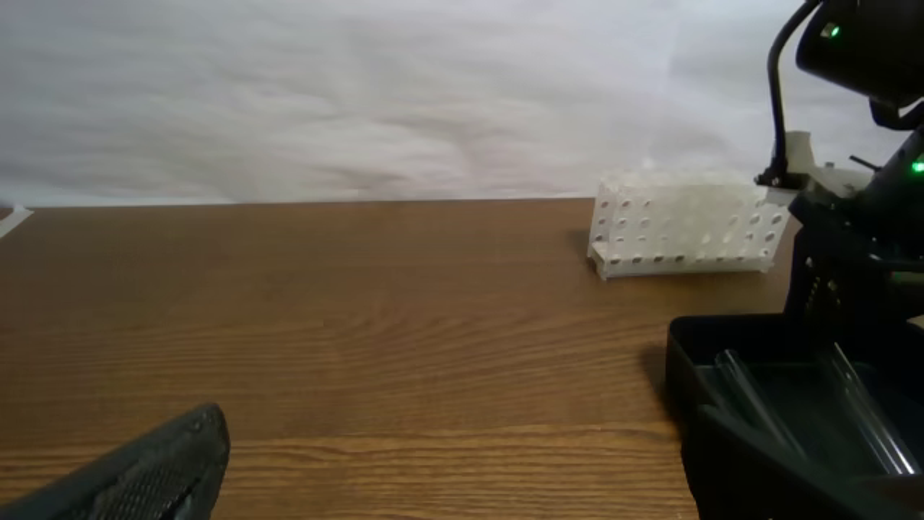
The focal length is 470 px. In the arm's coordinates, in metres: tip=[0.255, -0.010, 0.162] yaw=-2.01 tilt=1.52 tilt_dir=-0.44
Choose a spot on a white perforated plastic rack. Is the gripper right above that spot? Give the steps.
White perforated plastic rack: at (682, 221)
Going straight down, the gripper lands: below the picture
Gap right in the picture: about 0.200 m
Gap up in the picture: about 0.356 m
Picture right, in the arm's axes = (cos(yaw), sin(yaw)) = (cos(-2.01), sin(-2.01)) = (-0.425, -0.905)
Picture up, in the arm's axes = (-sin(yaw), cos(yaw)) = (0.905, -0.425)
Move = gap right * picture right + gap up * picture up = 0.200 * (-0.425, -0.905) + 0.356 * (0.905, -0.425) = (0.237, -0.332) m
Target = tip + move = (0.255, -0.010) + (0.237, -0.332) = (0.492, -0.342) m
Length of the move = sqrt(0.237^2 + (-0.332)^2) = 0.408 m
Lined up (within 0.02 m)? 0.408 >= 0.02, so no
